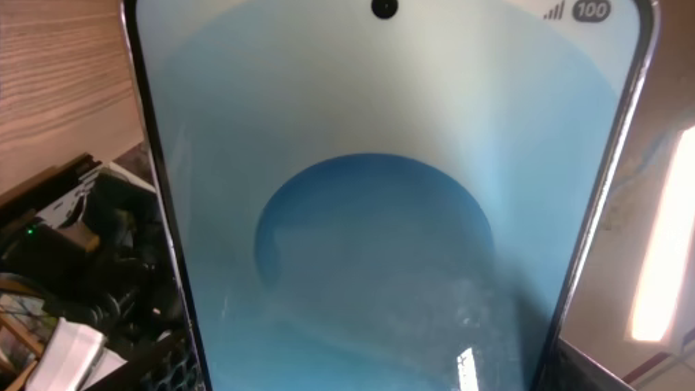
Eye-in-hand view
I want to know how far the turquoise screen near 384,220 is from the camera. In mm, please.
Looks like 71 millimetres.
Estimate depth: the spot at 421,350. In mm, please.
Maybe 84 millimetres.
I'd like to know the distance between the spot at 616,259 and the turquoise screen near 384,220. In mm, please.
approx 2958 millimetres
